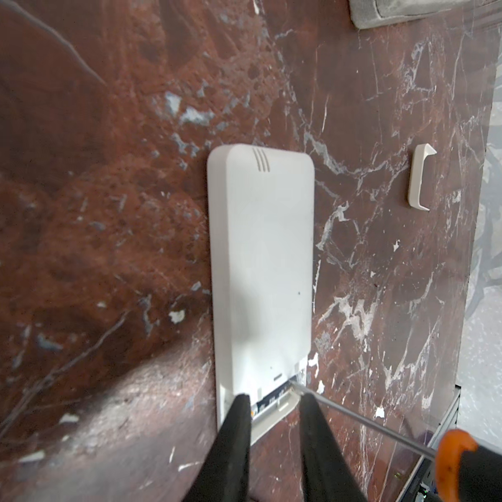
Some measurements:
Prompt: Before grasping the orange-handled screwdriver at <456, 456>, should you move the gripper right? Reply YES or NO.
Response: YES

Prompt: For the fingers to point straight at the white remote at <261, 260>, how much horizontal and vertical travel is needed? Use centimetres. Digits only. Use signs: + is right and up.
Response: -0.5, +3.2

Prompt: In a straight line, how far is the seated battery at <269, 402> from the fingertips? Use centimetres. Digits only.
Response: 4.3

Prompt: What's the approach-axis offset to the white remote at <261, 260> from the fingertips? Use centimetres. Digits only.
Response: 4.0

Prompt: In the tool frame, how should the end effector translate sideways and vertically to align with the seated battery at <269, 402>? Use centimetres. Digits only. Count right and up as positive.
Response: -0.2, -3.3

